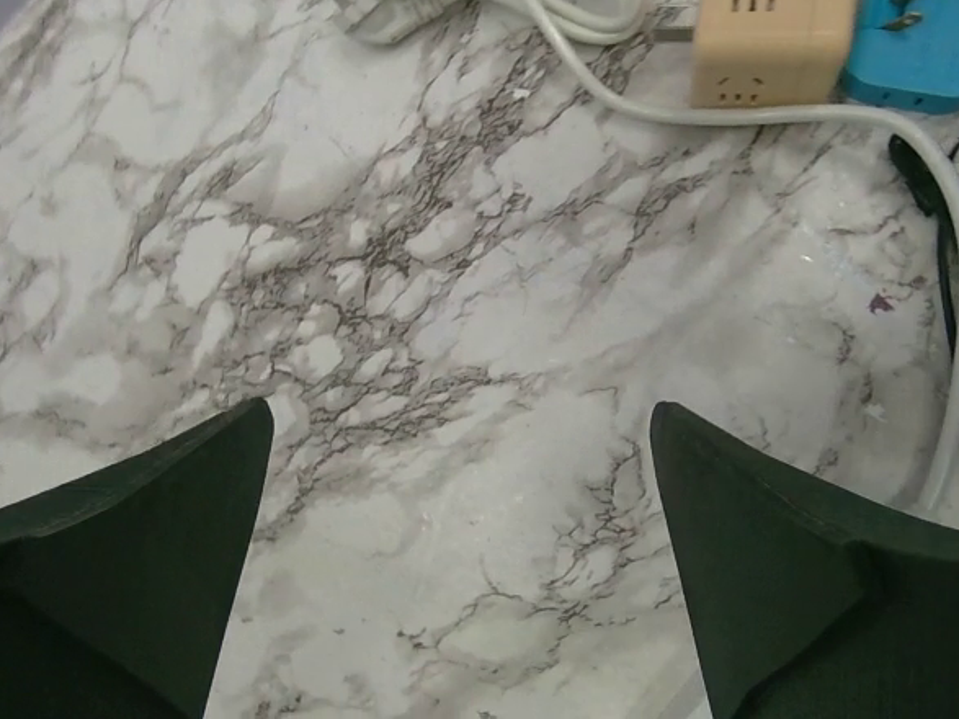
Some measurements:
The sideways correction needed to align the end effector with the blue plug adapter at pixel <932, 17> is 19.2 centimetres to the right.
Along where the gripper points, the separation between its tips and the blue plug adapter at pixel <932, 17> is 19.1 centimetres.
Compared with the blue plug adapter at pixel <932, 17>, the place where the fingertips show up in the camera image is lower.
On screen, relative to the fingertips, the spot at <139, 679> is lower.
